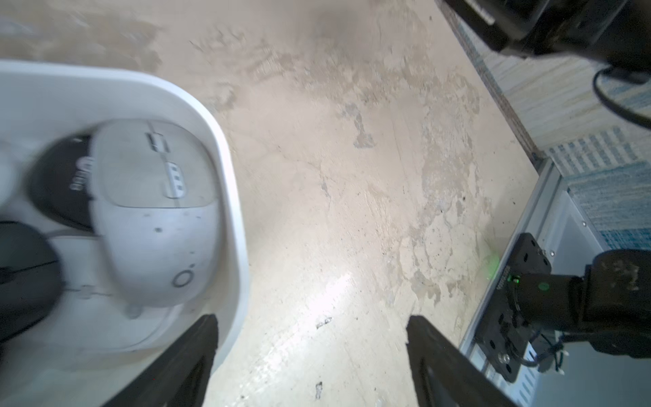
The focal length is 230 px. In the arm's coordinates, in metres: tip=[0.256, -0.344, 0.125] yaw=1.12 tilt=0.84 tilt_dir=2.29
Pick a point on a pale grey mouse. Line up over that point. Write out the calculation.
Pale grey mouse: pixel (155, 218)
Going straight down, the gripper lands at: (264, 299)
Error right in the image ≈ -0.073 m
Error up in the image ≈ 0.047 m
Image right, in the arm's axes = (cos(yaw), sin(yaw)) = (cos(1.12), sin(1.12)) = (0.436, 0.900)
Image up, in the arm's axes = (-sin(yaw), cos(yaw)) = (-0.900, 0.436)
Move = error right × image right + error up × image up = -0.073 × (0.436, 0.900) + 0.047 × (-0.900, 0.436) = (-0.074, -0.045) m
Target = tip + move = (0.256, -0.344) + (-0.074, -0.045) = (0.182, -0.389) m
Distance to move = √((-0.074)² + (-0.045)²) = 0.087 m
Lined up before the move (within 0.02 m)? 0.087 ≥ 0.02, so no
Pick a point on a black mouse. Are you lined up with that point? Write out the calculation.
Black mouse: pixel (60, 183)
Going straight down, the gripper lands at: (264, 299)
Error right in the image ≈ -0.125 m
Error up in the image ≈ 0.066 m
Image right, in the arm's axes = (cos(yaw), sin(yaw)) = (cos(1.12), sin(1.12)) = (0.436, 0.900)
Image up, in the arm's axes = (-sin(yaw), cos(yaw)) = (-0.900, 0.436)
Move = error right × image right + error up × image up = -0.125 × (0.436, 0.900) + 0.066 × (-0.900, 0.436) = (-0.114, -0.084) m
Target = tip + move = (0.256, -0.344) + (-0.114, -0.084) = (0.142, -0.428) m
Distance to move = √((-0.114)² + (-0.084)²) = 0.142 m
Lined up (within 0.02 m)? 0.142 ≥ 0.02, so no
